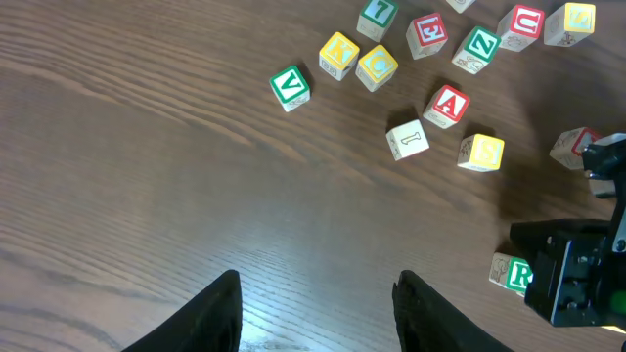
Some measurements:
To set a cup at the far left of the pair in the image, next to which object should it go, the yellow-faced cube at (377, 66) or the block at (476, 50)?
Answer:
the yellow-faced cube
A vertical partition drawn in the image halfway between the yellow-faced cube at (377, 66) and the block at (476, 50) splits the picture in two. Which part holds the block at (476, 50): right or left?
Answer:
right
